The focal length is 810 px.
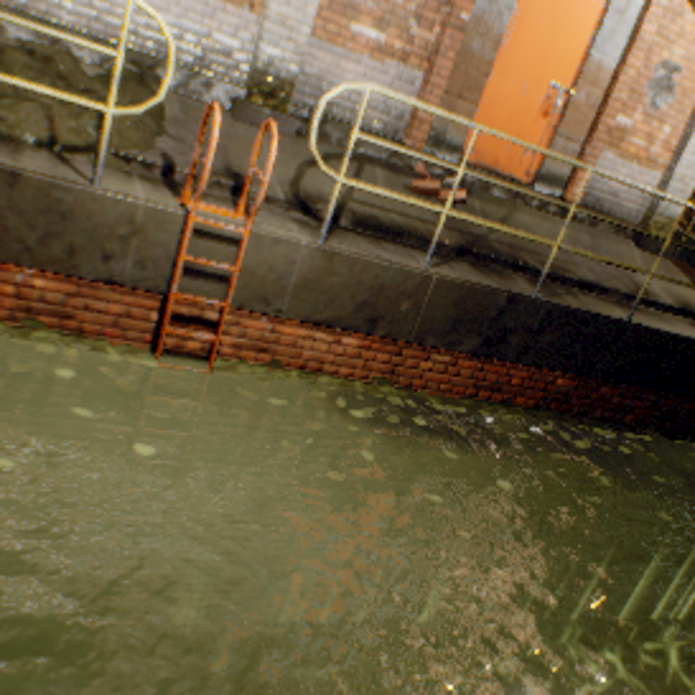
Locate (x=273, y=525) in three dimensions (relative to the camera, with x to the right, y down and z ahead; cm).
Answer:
(-70, 183, 827)

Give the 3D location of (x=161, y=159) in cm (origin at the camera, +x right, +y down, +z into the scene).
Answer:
(-148, -152, 732)

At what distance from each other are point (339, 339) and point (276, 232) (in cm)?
116

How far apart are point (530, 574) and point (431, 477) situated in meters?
2.37

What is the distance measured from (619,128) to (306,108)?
3.89 meters

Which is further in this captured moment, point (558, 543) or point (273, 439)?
point (558, 543)

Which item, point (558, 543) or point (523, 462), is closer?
point (523, 462)

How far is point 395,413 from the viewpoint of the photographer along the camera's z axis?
26.5 ft

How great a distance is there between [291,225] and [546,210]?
4.06 meters

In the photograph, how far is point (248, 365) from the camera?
7.36 m

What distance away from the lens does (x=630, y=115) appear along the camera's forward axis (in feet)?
32.5

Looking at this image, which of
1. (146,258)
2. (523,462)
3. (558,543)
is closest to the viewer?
(146,258)

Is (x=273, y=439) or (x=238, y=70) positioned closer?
(x=273, y=439)

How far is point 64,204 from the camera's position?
6.32 meters

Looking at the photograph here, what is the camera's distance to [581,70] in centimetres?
937

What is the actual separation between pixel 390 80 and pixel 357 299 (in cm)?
288

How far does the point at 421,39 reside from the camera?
29.0 feet

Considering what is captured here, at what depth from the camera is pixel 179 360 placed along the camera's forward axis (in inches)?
283

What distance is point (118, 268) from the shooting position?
6.63 m

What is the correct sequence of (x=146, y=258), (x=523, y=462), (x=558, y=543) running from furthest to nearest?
(x=558, y=543), (x=523, y=462), (x=146, y=258)

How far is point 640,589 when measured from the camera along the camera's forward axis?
10.7 meters

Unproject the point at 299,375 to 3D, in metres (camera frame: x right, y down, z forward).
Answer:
(-0.39, 0.29, 7.50)

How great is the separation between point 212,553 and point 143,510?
2.90 ft
